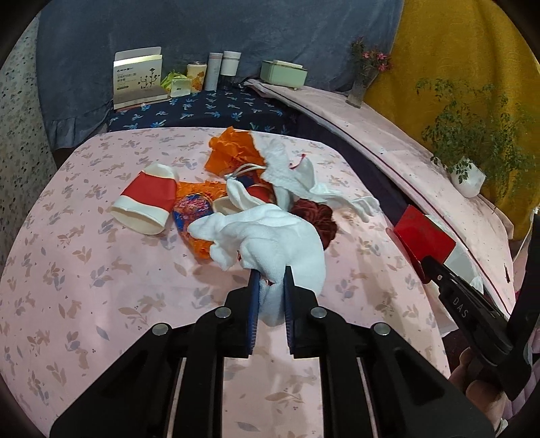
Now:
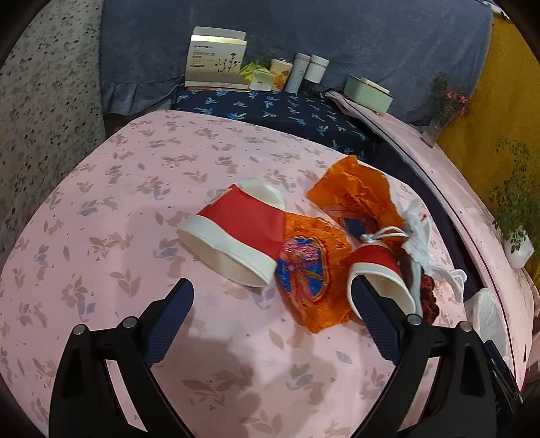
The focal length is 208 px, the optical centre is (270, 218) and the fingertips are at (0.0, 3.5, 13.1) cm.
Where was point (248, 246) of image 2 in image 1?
[149, 206]
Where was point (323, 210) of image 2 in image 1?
[219, 176]
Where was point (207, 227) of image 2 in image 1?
[124, 200]
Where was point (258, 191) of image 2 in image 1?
[155, 170]
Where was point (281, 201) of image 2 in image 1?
[171, 173]
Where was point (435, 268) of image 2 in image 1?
[328, 196]
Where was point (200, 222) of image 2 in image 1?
[121, 198]
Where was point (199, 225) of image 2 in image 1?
[120, 200]
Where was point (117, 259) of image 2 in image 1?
[76, 243]
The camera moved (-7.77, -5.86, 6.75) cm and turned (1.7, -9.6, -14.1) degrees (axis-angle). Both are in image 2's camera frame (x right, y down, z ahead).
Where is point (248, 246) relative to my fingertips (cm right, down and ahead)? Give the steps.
Same point in image 1: (149, 206)
Lens distortion: too large to triangulate
Depth ≈ 15.8 cm
Right of the camera = (x - centre x) * depth / focal length = (248 - 270) * 15.8 / 208 = -1.7 cm
Down from the camera = (y - centre y) * depth / focal length = (246 - 218) * 15.8 / 208 = 2.1 cm
Offset = (right, down, depth) - fingertips = (-1.7, 2.1, 15.8) - (0.0, 3.5, 13.1) = (-1.7, -1.4, 2.7) cm
Would closing now pinch that exact spot? no
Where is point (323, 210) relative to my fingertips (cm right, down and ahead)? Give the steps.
Same point in image 1: (219, 176)
Lens distortion: small
Without the rotation = (219, 176) rotated by (-1.7, 9.6, 14.1) degrees = (265, 177)
Shift in x = 265 - 323 = -58 px
Pixels from centre = 265 - 270 = -5 px
Depth = (focal length * move right - pixels from centre * move ahead) / shift = (208 * (-7.77) - (-5) * 6.75) / (-58) = (-1616.16 - (-33.75)) / (-58) = -1582.41 / (-58) = 27.3 cm
Right of the camera ≈ 7.2 cm
Down from the camera ≈ -1.1 cm
Offset = (right, down, depth) - fingertips = (7.2, -1.1, 27.3) - (0.0, 3.5, 13.1) = (7.2, -4.6, 14.2) cm
Would closing now pinch that exact spot? no
